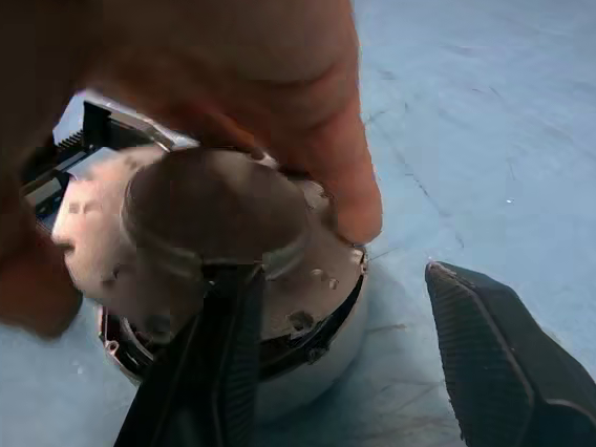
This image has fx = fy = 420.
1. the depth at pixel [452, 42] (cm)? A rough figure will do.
32 cm
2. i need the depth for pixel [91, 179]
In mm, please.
130 mm
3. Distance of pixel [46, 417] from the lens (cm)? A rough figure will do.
15 cm
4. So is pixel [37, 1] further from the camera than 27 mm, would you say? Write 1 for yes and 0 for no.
1
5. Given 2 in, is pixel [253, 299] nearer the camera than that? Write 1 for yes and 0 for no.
0
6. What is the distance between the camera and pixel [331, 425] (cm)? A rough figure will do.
13 cm
